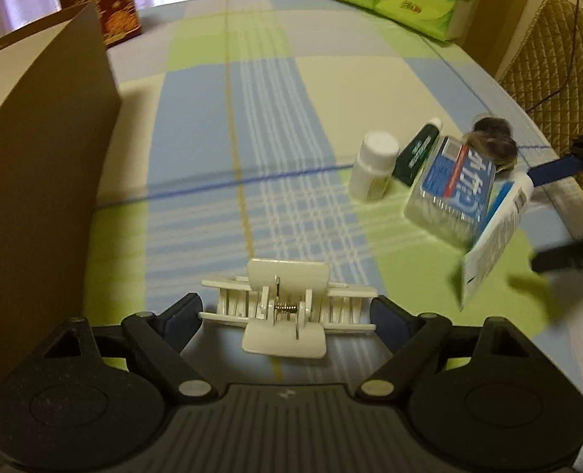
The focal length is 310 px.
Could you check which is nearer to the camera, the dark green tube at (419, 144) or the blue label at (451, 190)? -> The nearer one is the blue label.
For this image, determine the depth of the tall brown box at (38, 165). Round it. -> I'd say 12 cm.
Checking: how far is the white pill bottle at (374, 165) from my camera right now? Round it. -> 19 cm.
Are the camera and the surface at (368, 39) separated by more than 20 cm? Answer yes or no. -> Yes.
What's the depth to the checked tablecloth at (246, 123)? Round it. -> Maybe 25 cm.
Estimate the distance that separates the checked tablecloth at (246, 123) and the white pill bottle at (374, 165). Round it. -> Just about 12 cm.
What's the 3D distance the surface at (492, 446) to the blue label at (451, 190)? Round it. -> The distance is about 18 cm.
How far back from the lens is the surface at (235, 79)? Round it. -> Somewhere near 28 cm.
